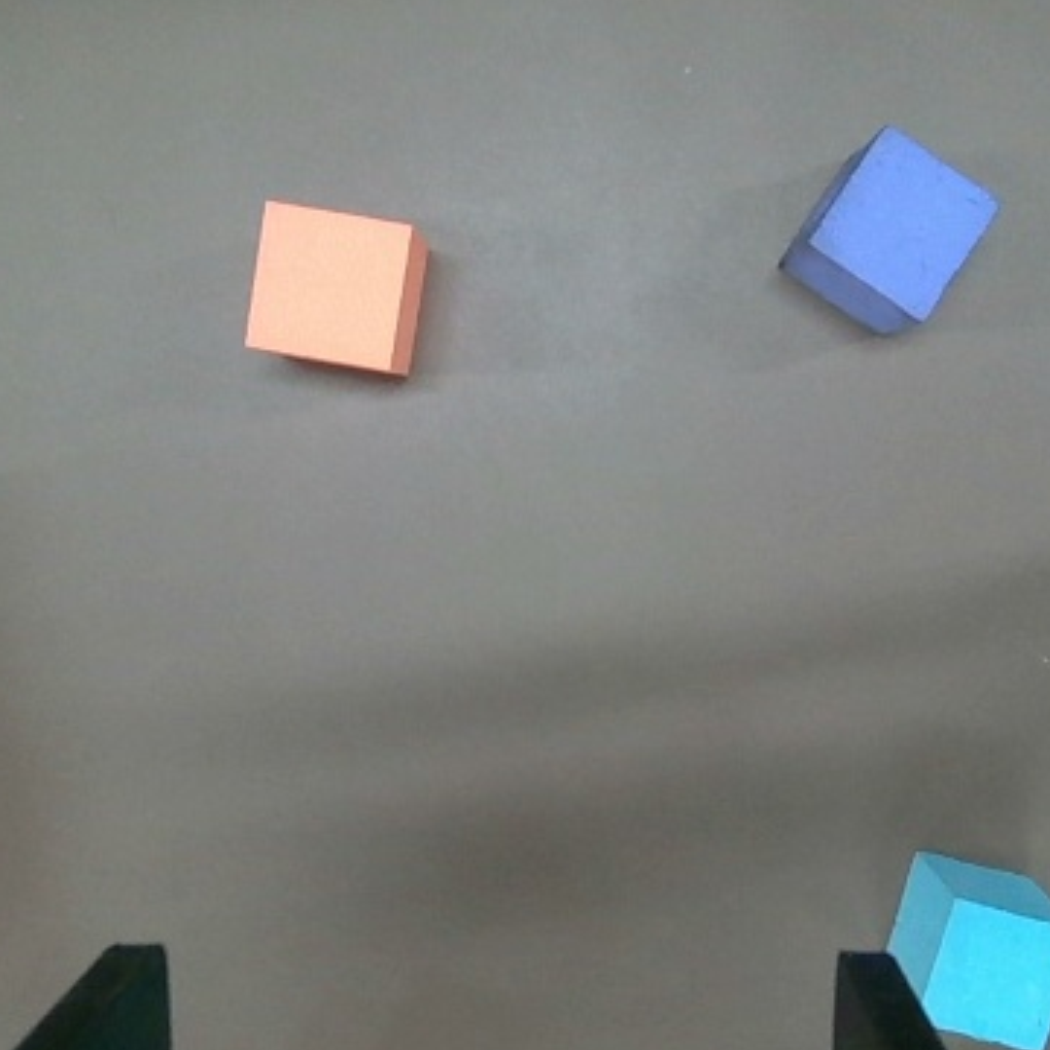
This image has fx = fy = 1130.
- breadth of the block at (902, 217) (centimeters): 6.3
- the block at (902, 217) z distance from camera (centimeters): 45.9
